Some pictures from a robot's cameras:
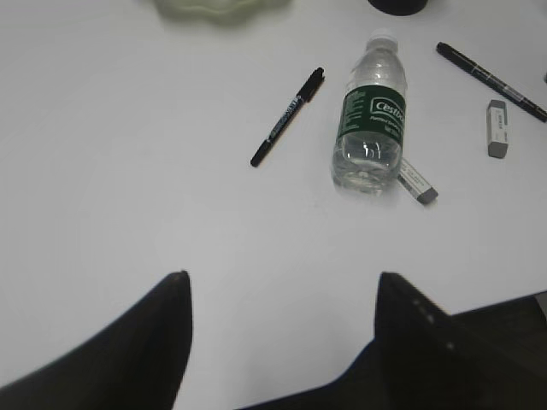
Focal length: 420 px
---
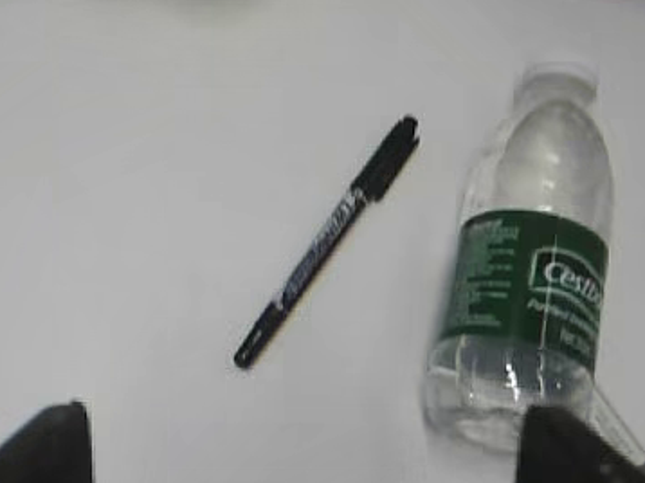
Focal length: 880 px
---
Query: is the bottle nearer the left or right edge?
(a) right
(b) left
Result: a
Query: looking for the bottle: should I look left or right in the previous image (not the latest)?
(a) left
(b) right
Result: b
